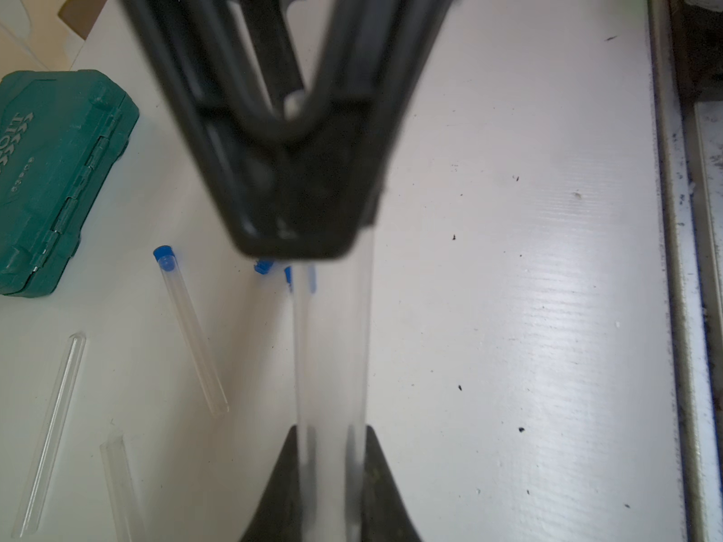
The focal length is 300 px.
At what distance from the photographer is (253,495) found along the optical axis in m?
0.209

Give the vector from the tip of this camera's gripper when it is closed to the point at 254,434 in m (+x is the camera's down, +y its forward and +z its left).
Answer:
(0.065, 0.126, 0.071)

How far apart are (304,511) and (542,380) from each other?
19.2 cm

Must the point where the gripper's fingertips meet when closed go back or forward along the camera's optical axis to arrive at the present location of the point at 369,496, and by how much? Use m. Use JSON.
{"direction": "back", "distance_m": 0.030}

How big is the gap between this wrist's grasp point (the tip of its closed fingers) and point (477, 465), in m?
0.145

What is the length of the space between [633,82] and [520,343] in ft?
0.718

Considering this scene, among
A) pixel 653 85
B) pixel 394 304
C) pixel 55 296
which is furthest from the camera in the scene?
pixel 55 296

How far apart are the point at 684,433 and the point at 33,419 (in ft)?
1.618

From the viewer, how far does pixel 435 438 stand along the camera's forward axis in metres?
0.205

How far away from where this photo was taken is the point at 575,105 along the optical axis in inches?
10.36

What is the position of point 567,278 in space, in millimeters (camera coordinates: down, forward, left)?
(5, 224, -140)

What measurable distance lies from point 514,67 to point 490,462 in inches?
11.74

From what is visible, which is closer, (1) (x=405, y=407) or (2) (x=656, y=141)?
(1) (x=405, y=407)

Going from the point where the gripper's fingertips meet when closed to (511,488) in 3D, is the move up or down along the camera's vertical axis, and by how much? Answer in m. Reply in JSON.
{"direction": "down", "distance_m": 0.072}

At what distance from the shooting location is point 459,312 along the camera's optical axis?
0.744ft

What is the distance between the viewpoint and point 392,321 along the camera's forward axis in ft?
0.759

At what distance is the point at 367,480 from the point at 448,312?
0.561 ft

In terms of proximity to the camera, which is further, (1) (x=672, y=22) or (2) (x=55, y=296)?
(2) (x=55, y=296)

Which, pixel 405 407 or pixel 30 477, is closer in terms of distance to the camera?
pixel 405 407

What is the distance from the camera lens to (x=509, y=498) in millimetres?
191

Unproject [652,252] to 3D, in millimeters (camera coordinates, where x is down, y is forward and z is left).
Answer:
(-11, 221, -192)

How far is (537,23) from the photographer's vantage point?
11.57 inches

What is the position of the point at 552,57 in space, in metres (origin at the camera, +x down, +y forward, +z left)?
(-0.174, 0.280, -0.164)

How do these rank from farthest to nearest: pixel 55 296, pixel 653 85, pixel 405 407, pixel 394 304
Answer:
pixel 55 296, pixel 653 85, pixel 394 304, pixel 405 407

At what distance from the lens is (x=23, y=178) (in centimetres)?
27.3

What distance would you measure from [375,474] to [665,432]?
0.214m

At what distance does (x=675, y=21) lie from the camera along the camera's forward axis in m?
0.268
